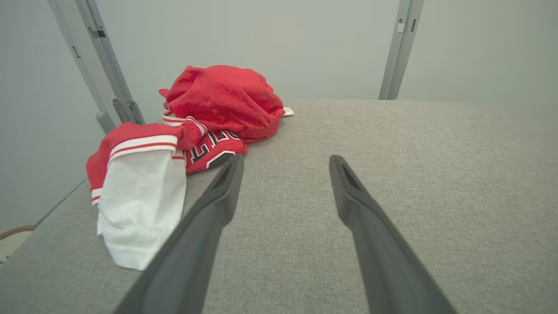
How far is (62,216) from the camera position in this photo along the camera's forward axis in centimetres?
21.4

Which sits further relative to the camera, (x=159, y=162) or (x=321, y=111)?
(x=321, y=111)

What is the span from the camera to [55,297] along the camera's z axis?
15.5 cm

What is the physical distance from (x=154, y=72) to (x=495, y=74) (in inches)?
45.25

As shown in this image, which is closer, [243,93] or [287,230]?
[287,230]

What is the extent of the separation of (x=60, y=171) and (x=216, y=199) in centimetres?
75.5

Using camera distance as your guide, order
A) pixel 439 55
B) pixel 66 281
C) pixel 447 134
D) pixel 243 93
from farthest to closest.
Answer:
pixel 439 55, pixel 447 134, pixel 243 93, pixel 66 281

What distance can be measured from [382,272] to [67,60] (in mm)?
850

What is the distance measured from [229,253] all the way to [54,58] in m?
0.734

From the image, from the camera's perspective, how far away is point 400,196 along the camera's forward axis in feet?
0.719

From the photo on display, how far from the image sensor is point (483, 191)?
218 millimetres

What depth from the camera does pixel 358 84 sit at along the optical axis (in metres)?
0.729

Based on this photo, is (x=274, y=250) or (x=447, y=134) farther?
(x=447, y=134)

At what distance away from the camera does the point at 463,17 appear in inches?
23.23

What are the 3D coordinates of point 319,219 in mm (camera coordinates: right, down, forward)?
(39, 64, 203)

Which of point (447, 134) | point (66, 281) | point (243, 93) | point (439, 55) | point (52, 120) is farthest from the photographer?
point (439, 55)

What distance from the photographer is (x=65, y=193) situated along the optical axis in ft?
1.897

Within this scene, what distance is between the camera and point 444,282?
0.157 meters

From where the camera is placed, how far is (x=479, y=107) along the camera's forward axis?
387mm

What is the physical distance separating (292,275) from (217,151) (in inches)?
6.23

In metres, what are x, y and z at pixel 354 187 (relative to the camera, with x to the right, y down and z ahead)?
(0.032, 0.015, 0.089)

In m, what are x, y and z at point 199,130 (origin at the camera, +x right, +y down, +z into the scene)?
(-0.094, -0.026, 0.253)

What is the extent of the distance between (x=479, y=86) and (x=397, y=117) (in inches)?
25.44
